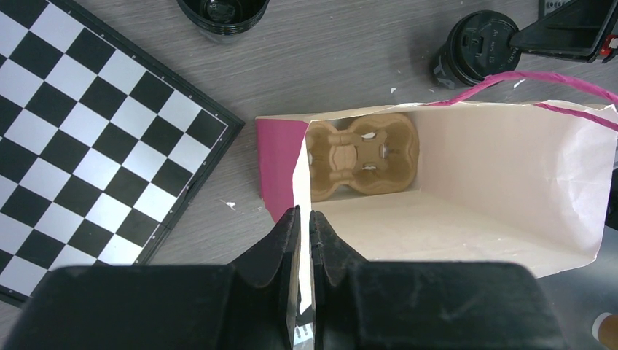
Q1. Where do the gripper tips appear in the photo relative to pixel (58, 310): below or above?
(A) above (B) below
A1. (A) above

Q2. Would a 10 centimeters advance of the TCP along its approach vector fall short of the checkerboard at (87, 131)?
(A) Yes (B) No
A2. (A) Yes

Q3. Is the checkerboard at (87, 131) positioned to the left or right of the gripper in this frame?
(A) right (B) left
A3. (B) left

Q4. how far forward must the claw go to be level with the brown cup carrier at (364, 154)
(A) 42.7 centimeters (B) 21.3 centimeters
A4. (B) 21.3 centimeters

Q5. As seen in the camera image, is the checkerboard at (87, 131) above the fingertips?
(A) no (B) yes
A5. (B) yes

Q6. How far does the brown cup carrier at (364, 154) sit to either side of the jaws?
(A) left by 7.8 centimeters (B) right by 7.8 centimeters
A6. (B) right by 7.8 centimeters

